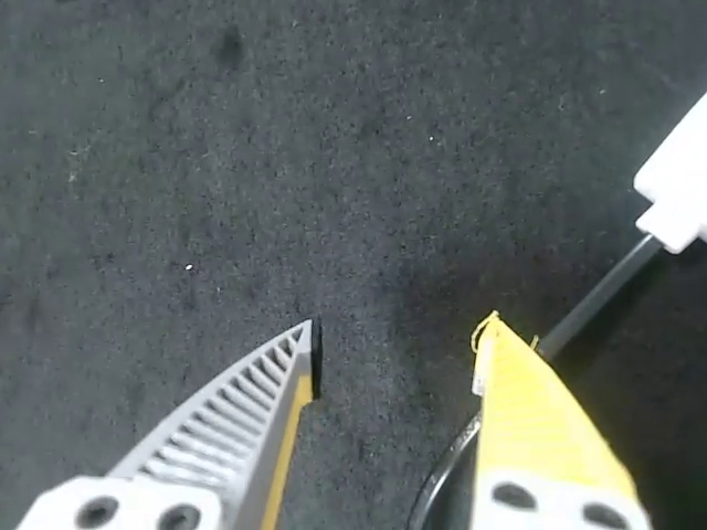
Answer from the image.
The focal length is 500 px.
point column 616, row 401 observed depth (mm):
134
lens-to-point column 161, row 183 distance (mm):
174
range to point column 372, row 309 (mm):
153
point column 133, row 32 range from camera (mm):
177
point column 140, row 310 z distance from camera (mm):
177
point column 372, row 309 → point column 607, row 400 length (mm):
68
